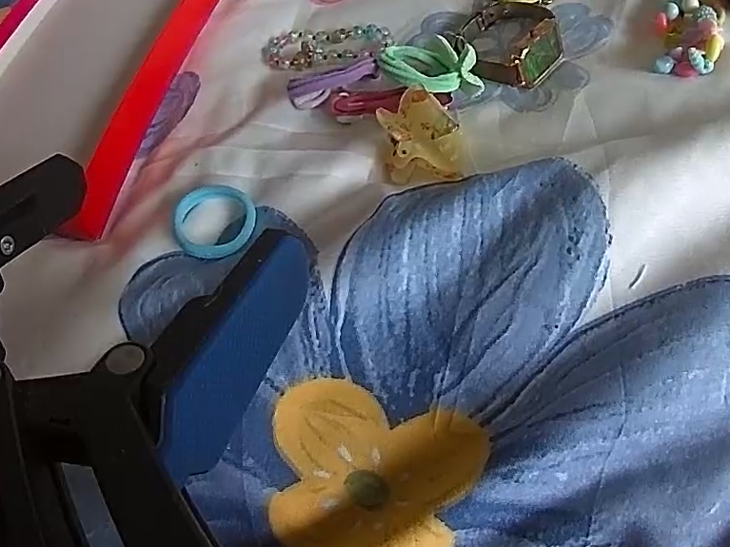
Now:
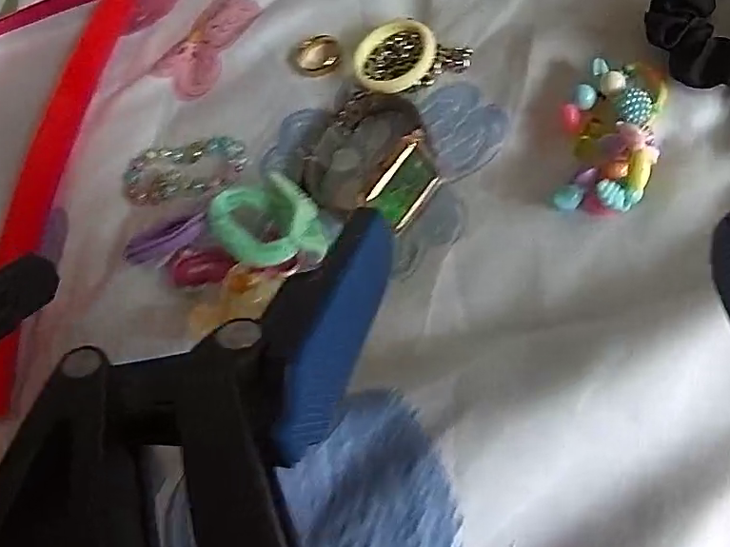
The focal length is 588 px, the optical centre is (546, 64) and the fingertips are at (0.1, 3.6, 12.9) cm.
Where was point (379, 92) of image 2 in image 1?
[512, 2]
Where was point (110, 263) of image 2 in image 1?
[251, 108]
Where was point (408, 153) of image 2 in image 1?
[545, 33]
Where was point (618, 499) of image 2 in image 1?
[718, 231]
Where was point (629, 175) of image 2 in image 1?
[706, 51]
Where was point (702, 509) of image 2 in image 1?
out of view
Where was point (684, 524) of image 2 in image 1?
out of view
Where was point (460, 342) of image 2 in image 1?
[594, 141]
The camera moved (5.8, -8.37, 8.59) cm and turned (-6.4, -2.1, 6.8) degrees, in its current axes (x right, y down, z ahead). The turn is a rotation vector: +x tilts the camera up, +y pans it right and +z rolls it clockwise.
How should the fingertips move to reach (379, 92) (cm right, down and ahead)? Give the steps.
Match in image 1: (512, 2)
Lens distortion: small
With the camera's turn undone = (512, 2) rotated by (6.4, 2.1, -6.8) degrees = (522, -62)
Parallax in y = -62 - 92 = -154 px
Pixels from centre = -62 - 64 = -126 px
Depth = (focal length * move down - pixels from centre * move ahead) / parallax = (588 * (-8.37) - (-126) * 8.59) / (-154) = (-4921.56 - (-1082.34)) / (-154) = -3839.22 / (-154) = 24.9 cm
Right of the camera: about -7.3 cm
Down from the camera: about 1.2 cm
From the fingertips = (right, down, depth) - fingertips = (-7.3, 1.2, 24.9) - (0.1, 3.6, 12.9) = (-7.4, -2.4, 12.0) cm
Between the fingers? no
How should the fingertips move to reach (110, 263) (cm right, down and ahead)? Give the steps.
Match in image 1: (251, 108)
Lens distortion: too large to triangulate
Depth: about 20.3 cm
Right of the camera: about -20.0 cm
Down from the camera: about 9.1 cm
From the fingertips = (right, down, depth) - fingertips = (-20.0, 9.1, 20.3) - (0.1, 3.6, 12.9) = (-20.1, 5.5, 7.4) cm
Between the fingers? no
